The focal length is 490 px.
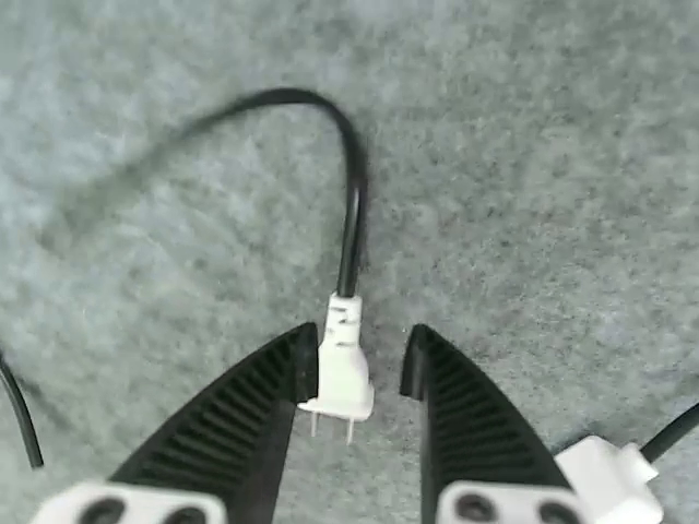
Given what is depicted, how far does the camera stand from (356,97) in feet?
0.42

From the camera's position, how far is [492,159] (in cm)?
13.4

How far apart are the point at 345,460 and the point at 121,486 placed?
0.12m

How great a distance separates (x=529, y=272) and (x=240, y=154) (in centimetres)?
9.1

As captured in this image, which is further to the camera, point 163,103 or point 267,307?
point 267,307

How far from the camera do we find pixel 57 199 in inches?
5.58

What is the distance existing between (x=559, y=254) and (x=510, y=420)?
68mm

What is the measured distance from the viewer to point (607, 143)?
0.434 feet

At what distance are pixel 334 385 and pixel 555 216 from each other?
0.08 metres

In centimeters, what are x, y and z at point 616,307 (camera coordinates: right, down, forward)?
(8.0, 1.4, 15.4)

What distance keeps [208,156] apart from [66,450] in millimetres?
130

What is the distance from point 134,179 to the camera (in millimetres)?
139

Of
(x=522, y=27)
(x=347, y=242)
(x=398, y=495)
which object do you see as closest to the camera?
(x=522, y=27)

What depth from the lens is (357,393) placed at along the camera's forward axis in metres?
0.16

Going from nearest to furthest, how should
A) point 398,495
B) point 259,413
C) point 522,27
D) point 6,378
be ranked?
point 259,413, point 522,27, point 6,378, point 398,495

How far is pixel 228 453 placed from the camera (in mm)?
86

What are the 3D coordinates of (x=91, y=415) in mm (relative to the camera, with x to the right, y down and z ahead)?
(-96, 55, 177)

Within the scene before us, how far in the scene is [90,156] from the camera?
0.14m

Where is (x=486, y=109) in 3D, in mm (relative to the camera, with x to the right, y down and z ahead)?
(33, -40, 129)

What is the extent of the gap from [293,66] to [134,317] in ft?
0.31

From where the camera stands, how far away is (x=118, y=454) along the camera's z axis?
0.18 meters

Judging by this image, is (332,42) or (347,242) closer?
(332,42)

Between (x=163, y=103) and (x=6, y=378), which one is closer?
(x=163, y=103)
